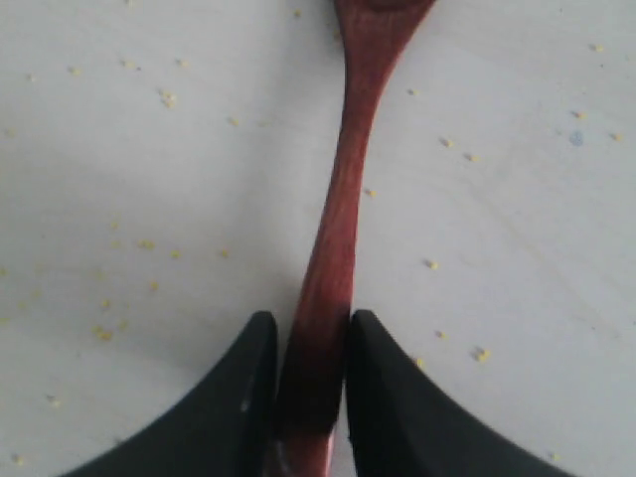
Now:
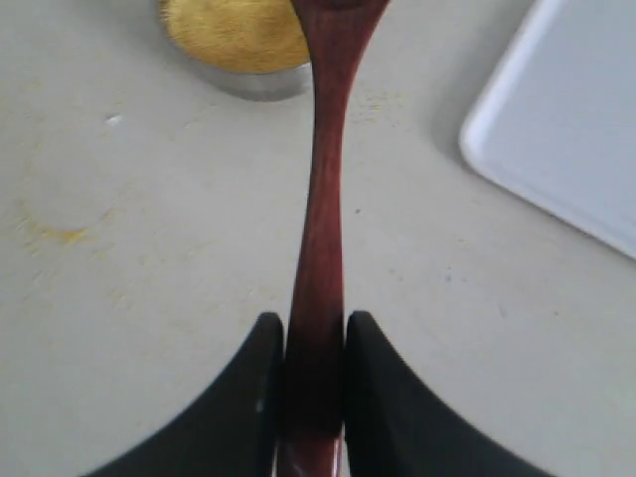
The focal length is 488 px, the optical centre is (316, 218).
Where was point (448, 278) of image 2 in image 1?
[566, 130]
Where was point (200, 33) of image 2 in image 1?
out of view
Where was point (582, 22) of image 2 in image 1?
out of view
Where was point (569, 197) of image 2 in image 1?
out of view
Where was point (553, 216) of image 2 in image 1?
out of view
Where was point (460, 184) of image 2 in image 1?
out of view
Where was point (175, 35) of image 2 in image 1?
out of view
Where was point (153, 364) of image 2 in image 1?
out of view
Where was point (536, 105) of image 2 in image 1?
out of view
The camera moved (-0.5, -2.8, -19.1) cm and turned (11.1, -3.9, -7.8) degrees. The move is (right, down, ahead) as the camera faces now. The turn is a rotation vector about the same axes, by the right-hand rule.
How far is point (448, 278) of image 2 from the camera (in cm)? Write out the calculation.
Same point in image 1: (566, 130)
Lens distortion: small
Without the rotation = (566, 130) rotated by (-11.1, 3.9, 7.8) degrees = (610, 262)
Parallax in x = 610 - 448 = 162 px
Pixels from centre = 610 - 316 = 294 px
Depth = (focal length * move right - pixels from centre * move ahead) / parallax = (488 * (-0.5) - 294 * (-19.1)) / 162 = (-244 - (-5615.4)) / 162 = 5371.4 / 162 = 33.2 cm
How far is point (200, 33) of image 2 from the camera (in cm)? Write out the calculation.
Same point in image 1: out of view, so can't triangulate
Depth by eye ≈ 34.7 cm
